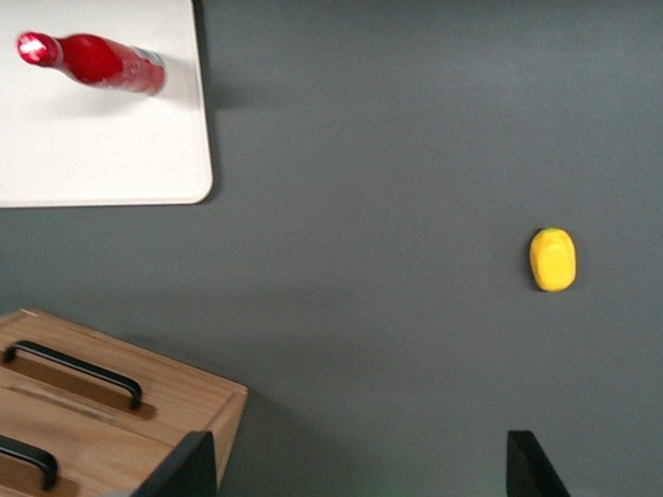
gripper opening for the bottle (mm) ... 46
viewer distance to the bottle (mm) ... 477
